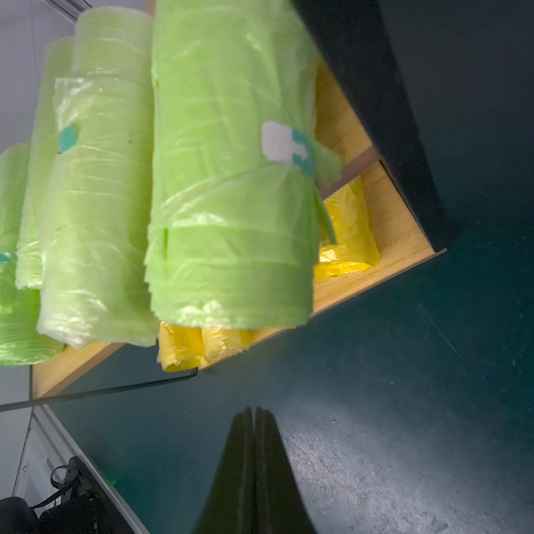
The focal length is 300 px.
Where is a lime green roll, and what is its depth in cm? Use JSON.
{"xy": [237, 212], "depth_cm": 7.6}
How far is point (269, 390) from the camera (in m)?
0.301
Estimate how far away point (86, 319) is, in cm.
11.3
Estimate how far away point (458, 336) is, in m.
0.215
